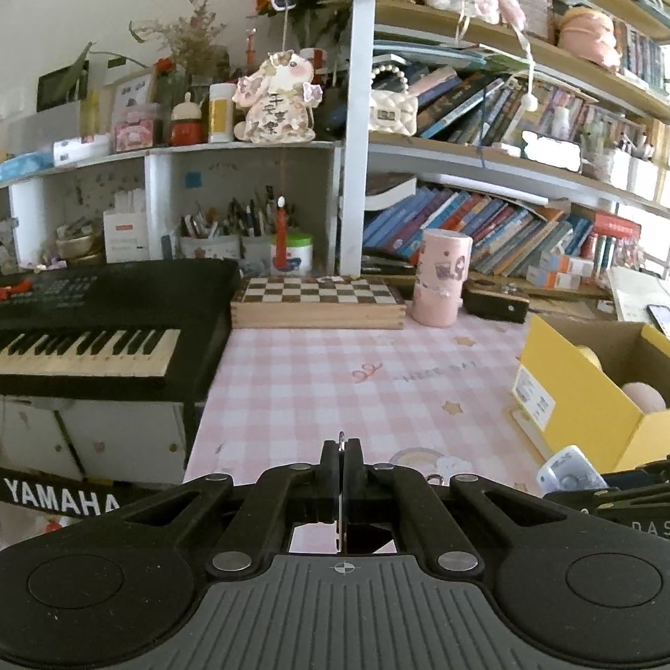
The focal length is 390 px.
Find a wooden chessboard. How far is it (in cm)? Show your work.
Location: (319, 302)
Edges: (234, 301), (397, 302)
Span in the image = sqrt((397 - 234)^2 + (302 - 301)^2) = 163 px
Physical span: about 26.8 cm
Depth = focal length * physical span / span in the image = 390 * 26.8 / 163 = 64.1 cm
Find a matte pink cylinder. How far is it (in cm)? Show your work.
Location: (440, 279)
Edges: (432, 326), (449, 230)
Span in the image = sqrt((449 - 432)^2 + (326 - 230)^2) = 97 px
Physical span: about 17.1 cm
Depth = focal length * physical span / span in the image = 390 * 17.1 / 97 = 68.8 cm
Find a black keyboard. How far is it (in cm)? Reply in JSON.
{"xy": [62, 330], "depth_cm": 52.5}
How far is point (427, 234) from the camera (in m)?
0.618
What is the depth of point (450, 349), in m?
0.599
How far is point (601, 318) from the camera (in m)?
0.782
